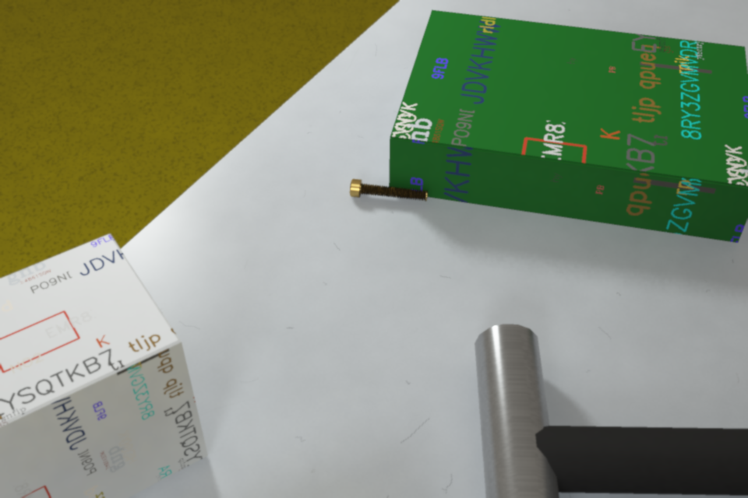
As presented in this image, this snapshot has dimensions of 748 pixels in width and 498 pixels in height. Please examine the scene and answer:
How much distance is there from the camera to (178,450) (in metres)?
0.356

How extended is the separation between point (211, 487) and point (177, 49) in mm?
1791

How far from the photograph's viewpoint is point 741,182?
431mm

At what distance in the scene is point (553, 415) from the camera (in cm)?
38.4

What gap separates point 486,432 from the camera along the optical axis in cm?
35.6

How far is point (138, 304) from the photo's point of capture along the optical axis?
0.329 metres

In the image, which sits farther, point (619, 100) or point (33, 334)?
point (619, 100)

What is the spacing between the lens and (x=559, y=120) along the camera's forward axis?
1.521 ft

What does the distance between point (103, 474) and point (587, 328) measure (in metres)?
0.213

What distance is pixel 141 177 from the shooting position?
1737 millimetres

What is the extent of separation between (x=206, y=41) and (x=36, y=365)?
183.1 centimetres

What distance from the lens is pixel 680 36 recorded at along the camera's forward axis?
1.902 ft

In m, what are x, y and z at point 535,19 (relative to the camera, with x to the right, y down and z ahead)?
(0.103, -0.146, 0.594)

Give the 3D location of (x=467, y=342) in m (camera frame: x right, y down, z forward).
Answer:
(0.041, 0.041, 0.410)

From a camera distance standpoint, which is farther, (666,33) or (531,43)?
(666,33)

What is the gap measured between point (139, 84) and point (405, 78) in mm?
1503

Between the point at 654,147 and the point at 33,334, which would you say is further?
the point at 654,147
